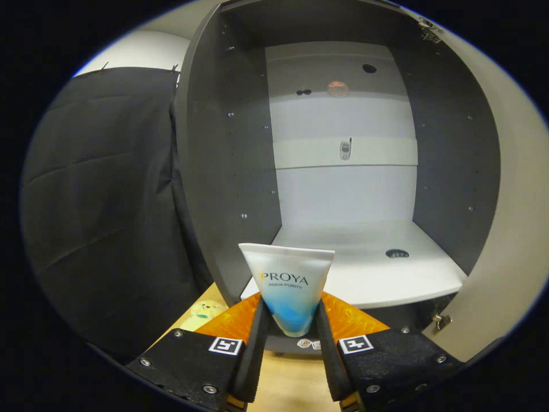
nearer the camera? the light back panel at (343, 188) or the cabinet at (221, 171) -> The cabinet, it seems.
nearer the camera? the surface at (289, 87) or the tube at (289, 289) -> The tube at (289, 289), it seems.
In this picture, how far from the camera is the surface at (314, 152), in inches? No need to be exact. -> 16in, roughly.
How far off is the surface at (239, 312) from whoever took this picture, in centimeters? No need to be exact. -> Roughly 10cm.
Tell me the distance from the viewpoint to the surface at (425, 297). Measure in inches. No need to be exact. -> Approximately 6in.
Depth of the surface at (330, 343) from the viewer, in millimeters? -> 63mm.
